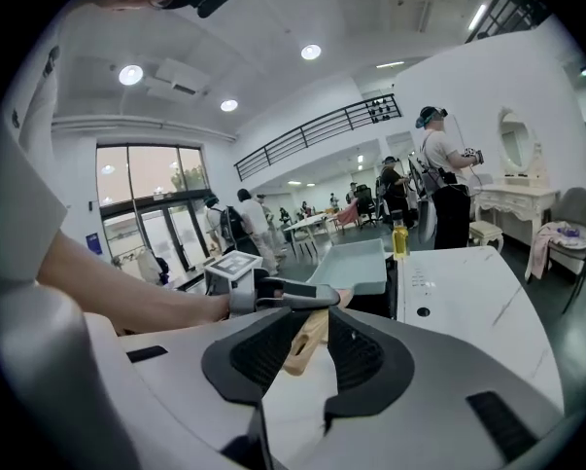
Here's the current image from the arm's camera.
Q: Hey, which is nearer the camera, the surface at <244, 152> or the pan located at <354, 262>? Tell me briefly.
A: the pan located at <354, 262>
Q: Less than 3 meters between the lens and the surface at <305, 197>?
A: No
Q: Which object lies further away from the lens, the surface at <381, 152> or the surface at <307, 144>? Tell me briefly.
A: Looks like the surface at <307, 144>.
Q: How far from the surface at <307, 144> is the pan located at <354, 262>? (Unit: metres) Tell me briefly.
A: That's roughly 4.70 meters.
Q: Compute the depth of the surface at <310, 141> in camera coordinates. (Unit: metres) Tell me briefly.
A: It's about 4.06 meters away.
